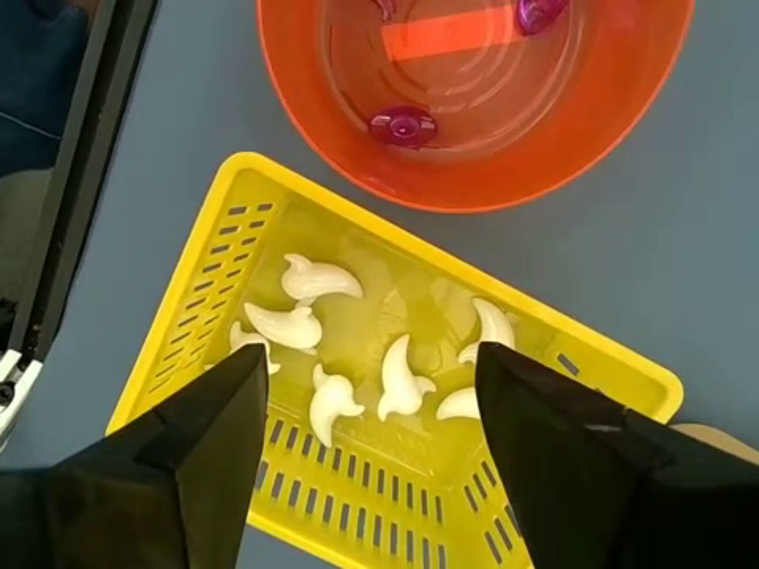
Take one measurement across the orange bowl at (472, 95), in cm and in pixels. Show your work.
Actual span ~ 10.1 cm
Edges: (283, 106), (649, 106)
Span in the image = 649 - 283 = 366 px
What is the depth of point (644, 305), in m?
0.201
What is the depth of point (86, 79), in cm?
19.5
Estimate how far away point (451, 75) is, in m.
0.184
